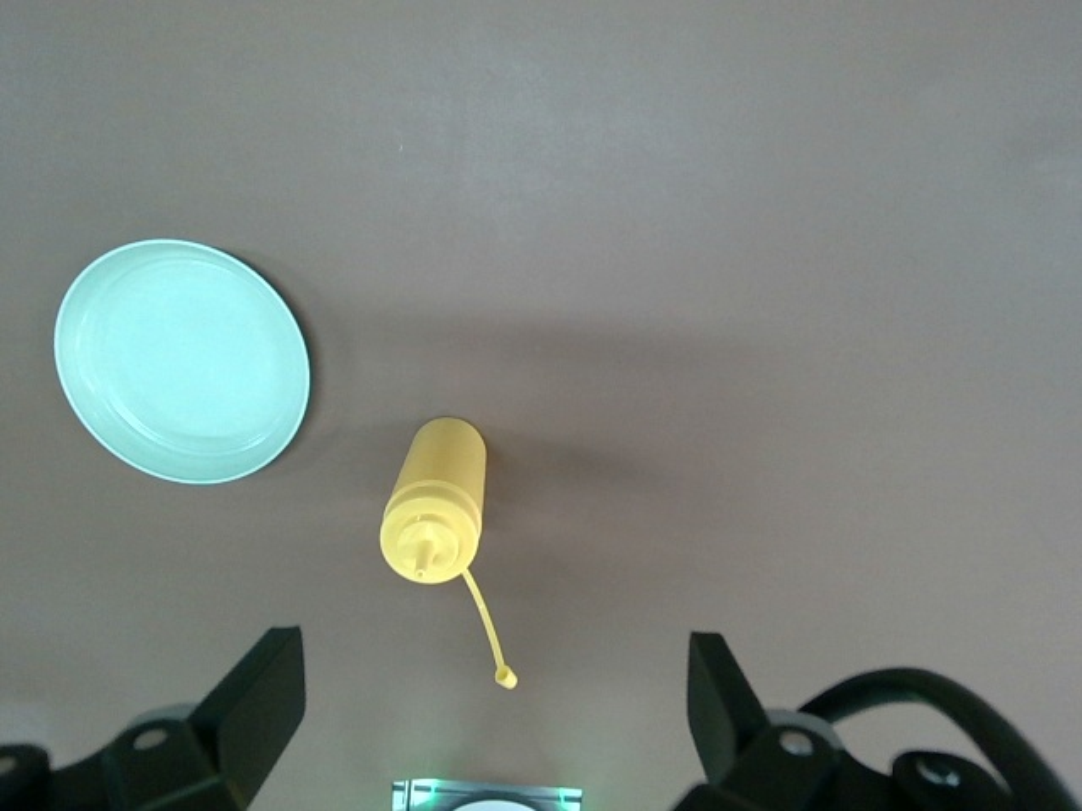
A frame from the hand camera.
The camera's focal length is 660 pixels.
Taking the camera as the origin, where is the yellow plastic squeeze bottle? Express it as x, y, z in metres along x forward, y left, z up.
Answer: (0.402, 0.071, -0.077)
